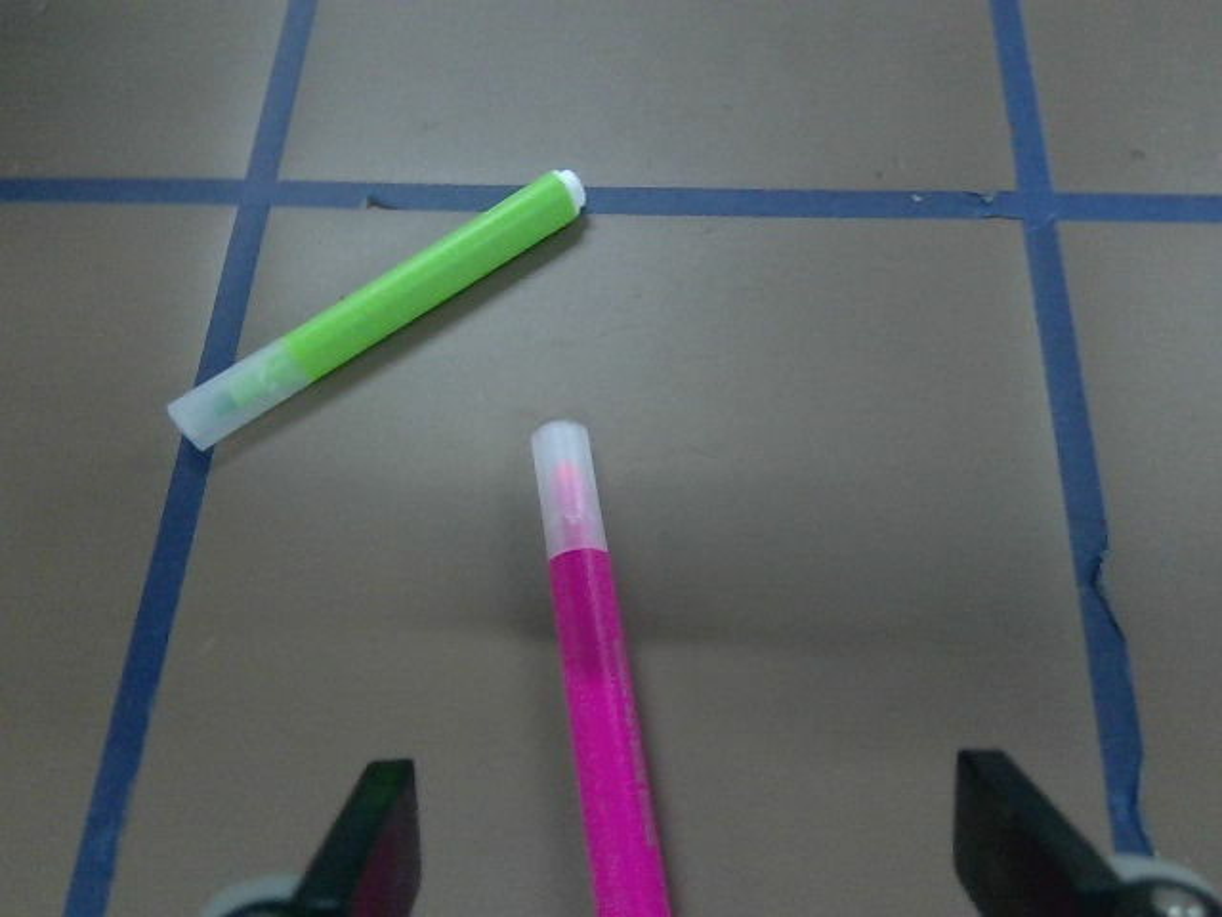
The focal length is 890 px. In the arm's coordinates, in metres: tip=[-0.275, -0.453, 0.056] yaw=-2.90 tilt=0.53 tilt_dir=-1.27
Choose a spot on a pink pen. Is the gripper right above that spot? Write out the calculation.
Pink pen: pixel (617, 807)
Spot straight below the gripper: (675, 795)
Error right in the image ≈ -0.014 m
Error up in the image ≈ -0.003 m
Image right, in the arm's axes = (cos(yaw), sin(yaw)) = (cos(-2.90), sin(-2.90)) = (-0.971, -0.239)
Image up, in the arm's axes = (-sin(yaw), cos(yaw)) = (0.239, -0.971)
Move = error right · image right + error up · image up = -0.014 · (-0.971, -0.239) + (-0.003) · (0.239, -0.971) = (0.013, 0.006) m
Goal = tip + move = (-0.275, -0.453) + (0.013, 0.006) = (-0.262, -0.447) m
Length of the move = √(0.013² + 0.006²) = 0.014 m
Lined up (within 0.02 m)? 0.014 < 0.02, so yes
